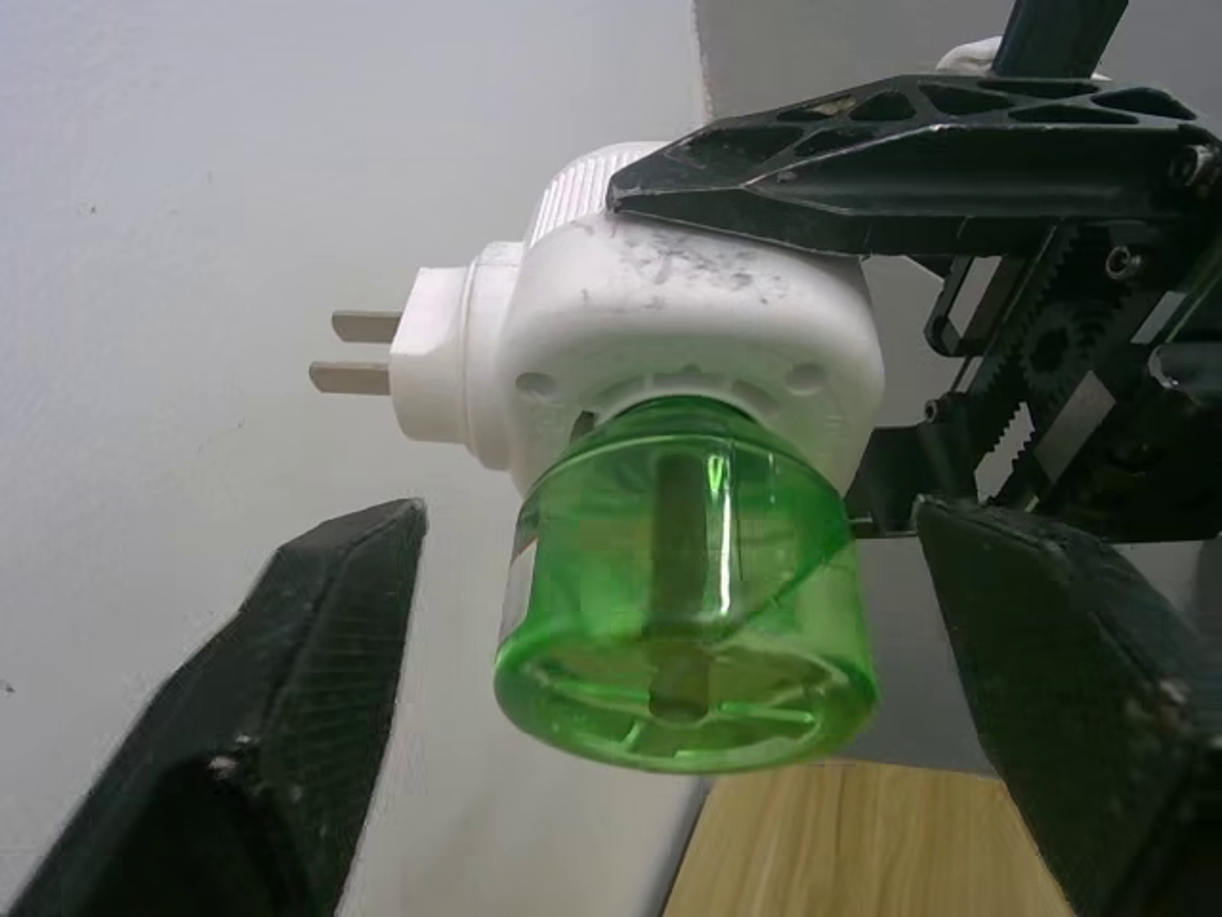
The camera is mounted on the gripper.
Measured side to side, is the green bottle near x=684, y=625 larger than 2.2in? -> no
